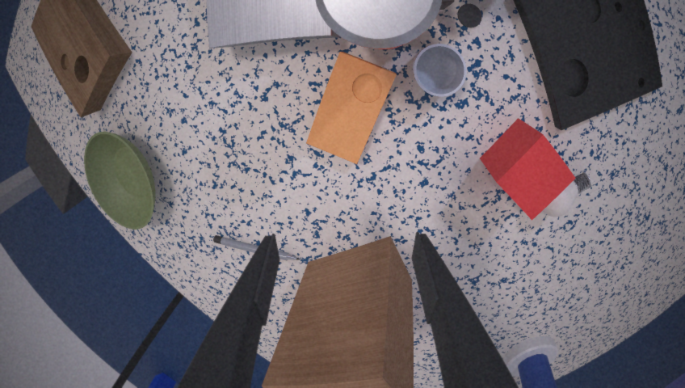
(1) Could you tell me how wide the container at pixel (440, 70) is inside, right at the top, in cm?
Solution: 4
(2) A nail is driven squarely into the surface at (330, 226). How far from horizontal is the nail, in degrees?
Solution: 90
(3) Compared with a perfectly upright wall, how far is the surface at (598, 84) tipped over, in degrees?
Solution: 90
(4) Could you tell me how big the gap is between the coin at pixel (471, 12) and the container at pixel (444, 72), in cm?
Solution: 3
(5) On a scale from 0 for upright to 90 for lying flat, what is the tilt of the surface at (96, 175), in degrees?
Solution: 35
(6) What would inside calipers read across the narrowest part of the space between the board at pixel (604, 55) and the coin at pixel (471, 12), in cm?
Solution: 3
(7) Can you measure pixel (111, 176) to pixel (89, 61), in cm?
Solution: 16
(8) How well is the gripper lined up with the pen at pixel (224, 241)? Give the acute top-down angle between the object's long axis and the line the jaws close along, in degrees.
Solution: 8
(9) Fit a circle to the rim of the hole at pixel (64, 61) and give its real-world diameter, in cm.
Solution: 2
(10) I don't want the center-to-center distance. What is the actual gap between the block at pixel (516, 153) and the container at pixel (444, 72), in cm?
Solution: 7
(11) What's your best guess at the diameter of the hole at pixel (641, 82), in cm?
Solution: 1
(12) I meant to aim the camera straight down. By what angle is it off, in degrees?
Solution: 28
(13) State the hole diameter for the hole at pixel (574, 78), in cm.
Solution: 3
